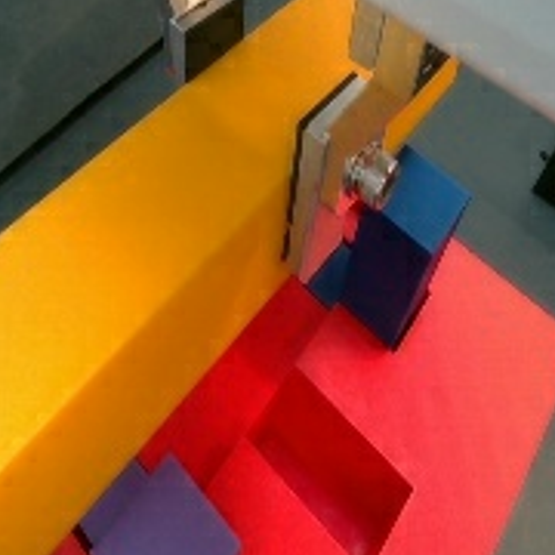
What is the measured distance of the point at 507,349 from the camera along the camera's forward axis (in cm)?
23.2

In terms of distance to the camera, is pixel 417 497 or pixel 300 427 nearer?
pixel 417 497

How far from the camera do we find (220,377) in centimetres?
22.2

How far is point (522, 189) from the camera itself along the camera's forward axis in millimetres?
354

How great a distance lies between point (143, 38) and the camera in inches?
14.71

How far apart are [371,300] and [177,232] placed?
128 millimetres

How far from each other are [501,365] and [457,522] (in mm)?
61

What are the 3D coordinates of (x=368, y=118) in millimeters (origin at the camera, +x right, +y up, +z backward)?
(20, 27, -114)

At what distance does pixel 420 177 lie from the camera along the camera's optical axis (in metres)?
0.20

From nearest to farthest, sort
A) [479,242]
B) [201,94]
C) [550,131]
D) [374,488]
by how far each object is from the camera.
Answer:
[201,94]
[374,488]
[479,242]
[550,131]

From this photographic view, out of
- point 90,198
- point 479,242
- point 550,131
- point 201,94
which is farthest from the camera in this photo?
point 550,131

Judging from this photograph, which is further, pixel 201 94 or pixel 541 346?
pixel 541 346

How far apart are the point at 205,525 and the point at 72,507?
0.04 meters

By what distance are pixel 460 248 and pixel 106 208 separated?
0.20 m

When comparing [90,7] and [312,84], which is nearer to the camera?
[312,84]

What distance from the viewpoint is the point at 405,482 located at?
7.97 inches

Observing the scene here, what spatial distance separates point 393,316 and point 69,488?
5.82 inches

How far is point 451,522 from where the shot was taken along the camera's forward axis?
19.5 cm

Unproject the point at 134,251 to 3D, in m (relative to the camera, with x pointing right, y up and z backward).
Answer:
(-0.031, 0.004, -0.102)

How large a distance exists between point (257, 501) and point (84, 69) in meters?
0.27

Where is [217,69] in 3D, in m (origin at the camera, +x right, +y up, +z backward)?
(-0.017, 0.043, -0.134)

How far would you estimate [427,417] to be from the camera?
21.4cm

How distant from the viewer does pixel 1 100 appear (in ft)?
1.01
